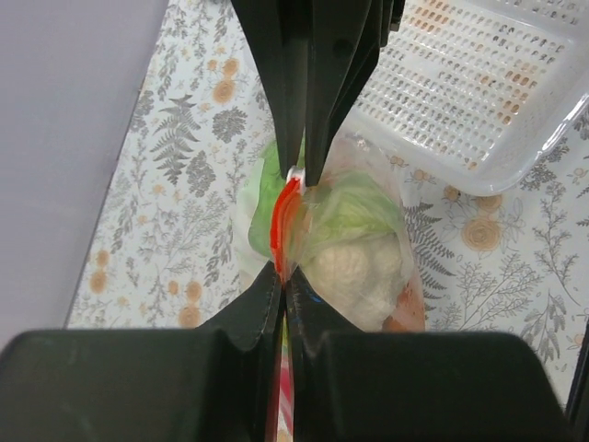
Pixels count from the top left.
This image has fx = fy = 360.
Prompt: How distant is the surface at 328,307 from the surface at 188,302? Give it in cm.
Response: About 49 cm.

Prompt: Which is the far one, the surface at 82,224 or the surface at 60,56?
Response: The surface at 82,224.

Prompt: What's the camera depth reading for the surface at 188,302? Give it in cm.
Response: About 54 cm.

